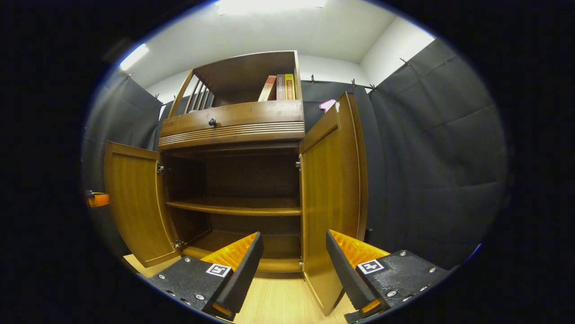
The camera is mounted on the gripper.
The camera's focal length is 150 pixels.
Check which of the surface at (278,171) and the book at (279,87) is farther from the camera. the surface at (278,171)
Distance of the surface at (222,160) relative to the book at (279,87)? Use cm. about 58.4 cm
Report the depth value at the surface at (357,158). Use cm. about 13.7 cm
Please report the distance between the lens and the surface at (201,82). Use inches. about 26.9 in
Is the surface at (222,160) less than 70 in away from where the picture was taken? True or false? true
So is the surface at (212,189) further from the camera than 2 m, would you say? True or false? false
